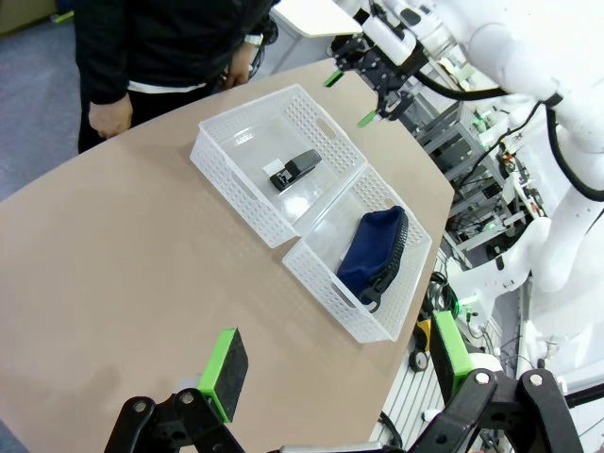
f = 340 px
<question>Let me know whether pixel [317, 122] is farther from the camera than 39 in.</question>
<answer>No</answer>
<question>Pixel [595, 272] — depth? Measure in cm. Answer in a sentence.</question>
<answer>The z-distance from the camera to pixel [595, 272] is 216.4 cm.</answer>
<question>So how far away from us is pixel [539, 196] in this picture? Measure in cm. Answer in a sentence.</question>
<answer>From where the picture was taken, pixel [539, 196] is about 238.0 cm away.</answer>
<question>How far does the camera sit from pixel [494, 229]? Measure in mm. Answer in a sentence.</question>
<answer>In this image, the depth of pixel [494, 229] is roughly 2584 mm.</answer>
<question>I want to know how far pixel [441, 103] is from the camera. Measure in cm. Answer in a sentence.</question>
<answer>Pixel [441, 103] lies at roughly 352.8 cm from the camera.</answer>
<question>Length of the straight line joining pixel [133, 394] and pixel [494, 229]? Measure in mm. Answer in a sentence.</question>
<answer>The vector from pixel [133, 394] to pixel [494, 229] has a length of 2909 mm.</answer>
